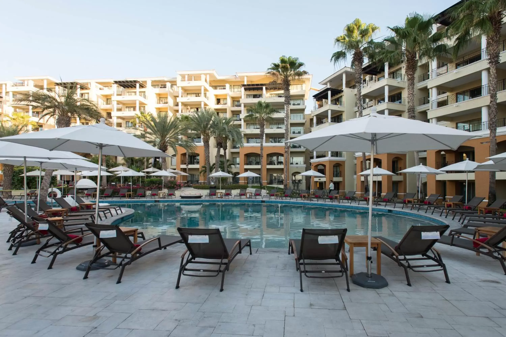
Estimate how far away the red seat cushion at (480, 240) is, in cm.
528.1
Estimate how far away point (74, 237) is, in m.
5.141
